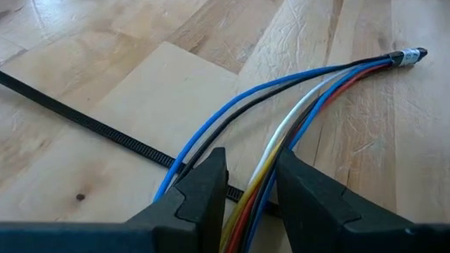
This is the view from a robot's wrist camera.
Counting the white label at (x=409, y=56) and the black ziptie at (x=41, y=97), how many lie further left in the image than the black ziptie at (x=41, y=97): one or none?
None.
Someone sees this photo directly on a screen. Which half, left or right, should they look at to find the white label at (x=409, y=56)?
Right.
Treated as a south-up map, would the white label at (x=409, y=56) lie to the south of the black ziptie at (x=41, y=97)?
Yes.
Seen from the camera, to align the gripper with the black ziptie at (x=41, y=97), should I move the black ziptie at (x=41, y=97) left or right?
Right.
